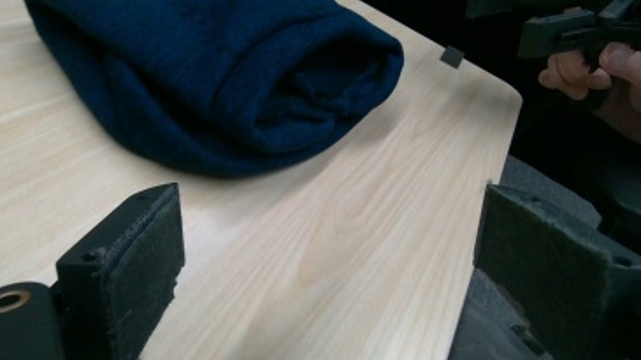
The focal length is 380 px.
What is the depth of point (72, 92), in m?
0.207
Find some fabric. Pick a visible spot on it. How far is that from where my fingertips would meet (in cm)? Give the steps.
Where the fingertips would meet: pixel (329, 206), depth ≈ 11.4 cm
Fabric: pixel (227, 71), depth ≈ 18.8 cm
Forward = object depth - fingertip depth = 18.8 - 11.4 = 7.4 cm
Right of the fingertips ≈ -4.4 cm
Down from the fingertips ≈ -6.2 cm
Straight-line distance = √(forward² + right² + down²) = √(7.4² + (-4.4)² + (-6.2)²) = 10.6 cm
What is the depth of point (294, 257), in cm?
17.9
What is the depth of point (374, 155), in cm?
25.3
